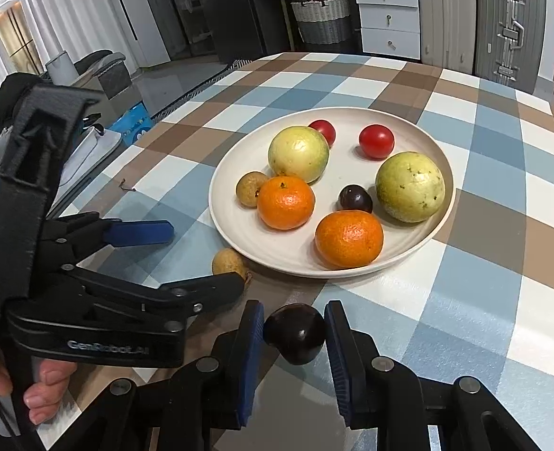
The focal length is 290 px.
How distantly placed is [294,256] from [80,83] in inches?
59.87

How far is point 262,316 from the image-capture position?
11.6 centimetres

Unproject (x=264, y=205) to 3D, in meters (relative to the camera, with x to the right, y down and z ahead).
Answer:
(-0.009, -0.014, 0.205)

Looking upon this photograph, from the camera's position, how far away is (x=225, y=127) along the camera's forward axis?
361 mm

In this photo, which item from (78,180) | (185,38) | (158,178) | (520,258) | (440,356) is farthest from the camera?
(185,38)

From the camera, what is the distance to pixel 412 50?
138.0cm

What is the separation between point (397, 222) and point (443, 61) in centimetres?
169.0

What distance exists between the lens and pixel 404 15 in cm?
123.2

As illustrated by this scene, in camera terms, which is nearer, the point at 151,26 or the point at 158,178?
the point at 158,178

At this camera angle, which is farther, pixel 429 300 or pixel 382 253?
pixel 382 253

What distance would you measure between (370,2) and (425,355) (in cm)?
185.9

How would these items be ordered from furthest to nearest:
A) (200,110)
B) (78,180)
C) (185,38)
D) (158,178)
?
(185,38) > (78,180) > (200,110) > (158,178)

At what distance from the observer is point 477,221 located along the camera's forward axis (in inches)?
7.48

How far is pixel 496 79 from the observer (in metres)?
1.108

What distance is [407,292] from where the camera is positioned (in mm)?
169

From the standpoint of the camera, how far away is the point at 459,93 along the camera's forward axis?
32.8 centimetres

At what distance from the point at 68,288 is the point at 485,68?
6.031ft

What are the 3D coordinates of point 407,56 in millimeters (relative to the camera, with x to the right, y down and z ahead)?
(775, -1042, 1432)

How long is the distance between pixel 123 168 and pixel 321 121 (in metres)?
0.276

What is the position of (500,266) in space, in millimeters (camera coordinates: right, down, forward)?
(159, 27, 161)

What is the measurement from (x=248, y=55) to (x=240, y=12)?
0.427 m

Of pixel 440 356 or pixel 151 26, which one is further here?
pixel 151 26

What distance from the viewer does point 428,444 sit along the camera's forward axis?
0.141 ft
